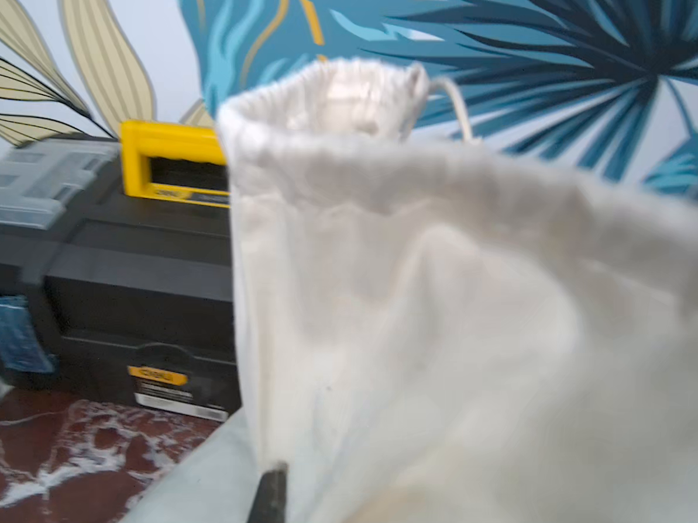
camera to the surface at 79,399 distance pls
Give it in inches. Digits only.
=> 14.0
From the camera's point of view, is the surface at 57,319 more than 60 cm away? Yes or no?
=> no
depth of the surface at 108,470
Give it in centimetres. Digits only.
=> 31.8
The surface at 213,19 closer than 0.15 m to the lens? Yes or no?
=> no
